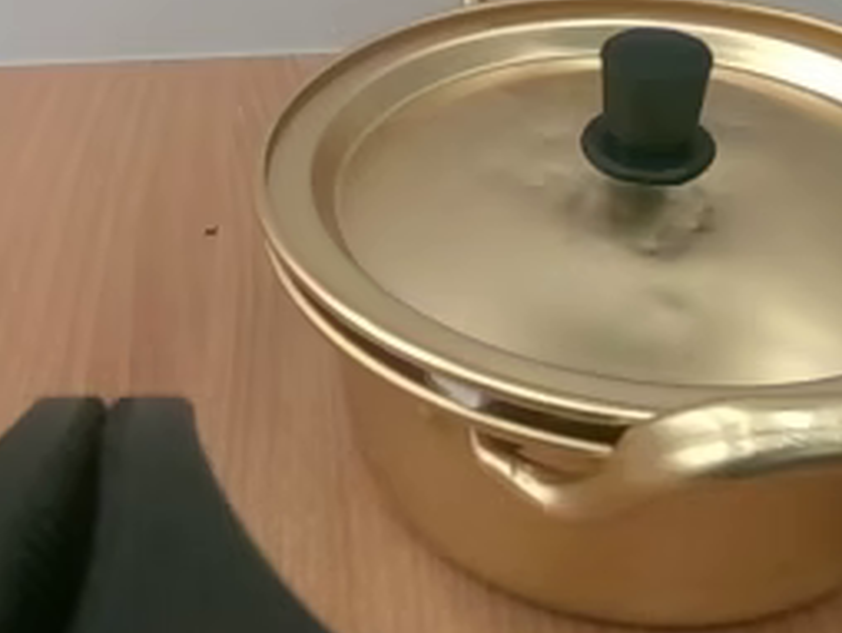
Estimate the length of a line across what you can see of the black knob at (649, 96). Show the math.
True size ≈ 3.3 cm
Opposite edges: (649, 28), (649, 183)
Size in pixels = 183 - 28 = 155 px
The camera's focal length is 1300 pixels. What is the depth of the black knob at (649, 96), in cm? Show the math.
Depth = focal length · true size / size in pixels = 1300 · 3.3 / 155 = 27.7 cm
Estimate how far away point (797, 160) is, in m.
0.279
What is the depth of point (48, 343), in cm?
35.7
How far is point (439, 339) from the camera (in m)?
0.237
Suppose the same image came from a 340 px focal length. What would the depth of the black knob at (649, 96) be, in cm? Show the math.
Depth = focal length · true size / size in pixels = 340 · 3.3 / 155 = 7.2 cm
